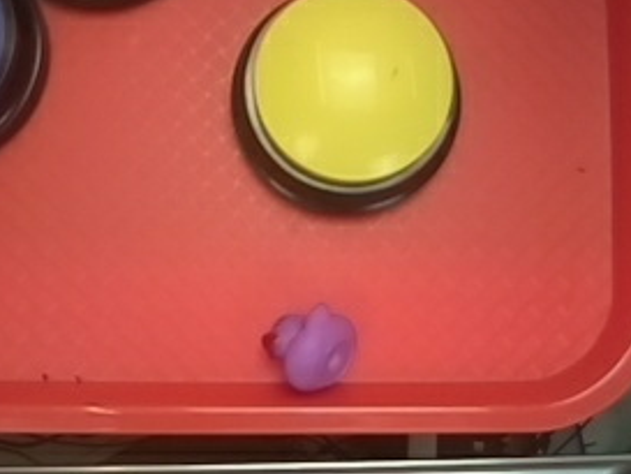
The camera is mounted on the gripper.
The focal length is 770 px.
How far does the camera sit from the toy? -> 27.3 cm
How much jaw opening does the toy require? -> 3.0 cm
